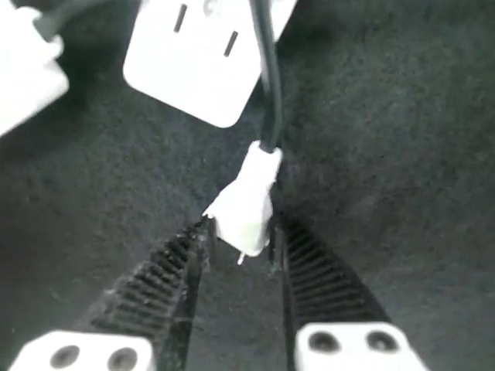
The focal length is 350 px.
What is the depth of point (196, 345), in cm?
17.1
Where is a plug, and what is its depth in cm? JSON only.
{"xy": [241, 209], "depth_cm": 11.3}
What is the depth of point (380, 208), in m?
0.12
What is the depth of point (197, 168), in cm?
11.5
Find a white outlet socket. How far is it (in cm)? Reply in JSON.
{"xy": [193, 57], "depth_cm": 8.9}
